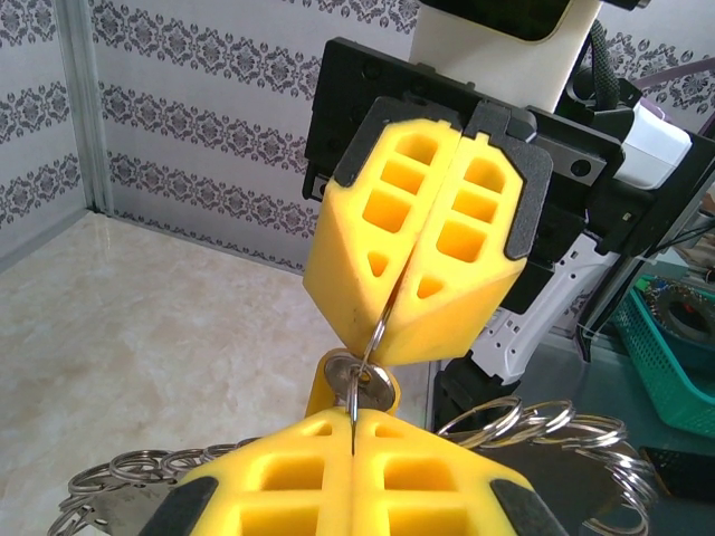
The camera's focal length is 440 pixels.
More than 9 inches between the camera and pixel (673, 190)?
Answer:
Yes
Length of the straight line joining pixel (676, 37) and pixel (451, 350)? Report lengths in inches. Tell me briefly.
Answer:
The distance separating pixel (676, 37) and pixel (451, 350) is roughly 28.1 inches.
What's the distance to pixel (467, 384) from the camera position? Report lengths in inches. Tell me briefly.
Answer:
From where the picture was taken, pixel (467, 384) is about 21.4 inches away.
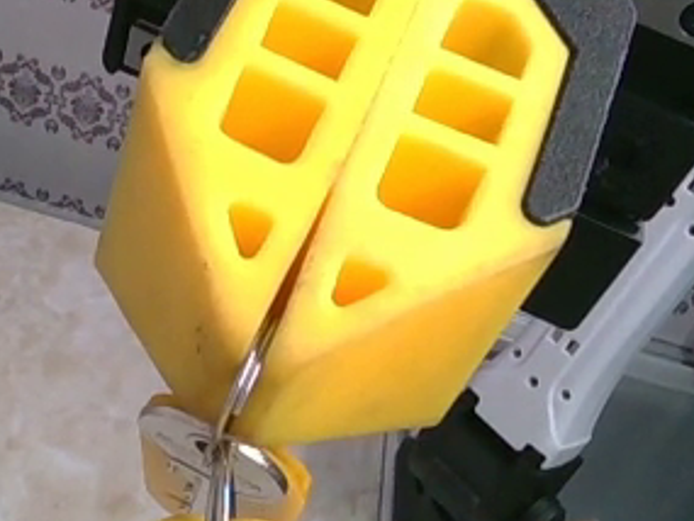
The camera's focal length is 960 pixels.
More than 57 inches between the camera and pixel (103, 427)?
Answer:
No
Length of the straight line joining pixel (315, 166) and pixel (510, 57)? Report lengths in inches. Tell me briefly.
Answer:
The distance separating pixel (315, 166) and pixel (510, 57) is roughly 1.3 inches.
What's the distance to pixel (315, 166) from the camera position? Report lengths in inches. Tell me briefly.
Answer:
From where the picture was taken, pixel (315, 166) is about 4.1 inches away.
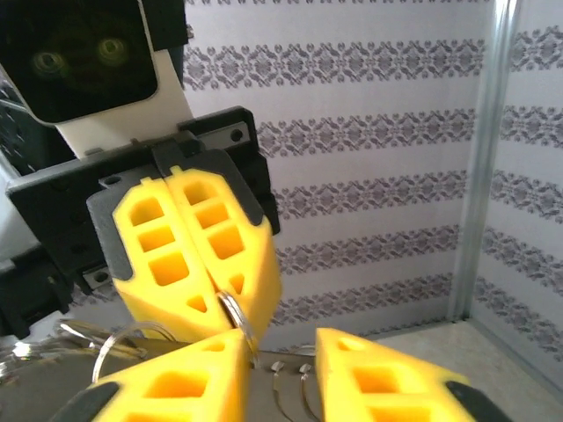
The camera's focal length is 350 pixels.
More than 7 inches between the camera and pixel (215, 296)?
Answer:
No
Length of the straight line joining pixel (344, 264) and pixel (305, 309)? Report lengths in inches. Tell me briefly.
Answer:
The distance separating pixel (344, 264) and pixel (305, 309) is roughly 5.6 inches.
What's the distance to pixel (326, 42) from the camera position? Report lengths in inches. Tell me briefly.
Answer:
From where the picture was taken, pixel (326, 42) is about 25.0 inches away.
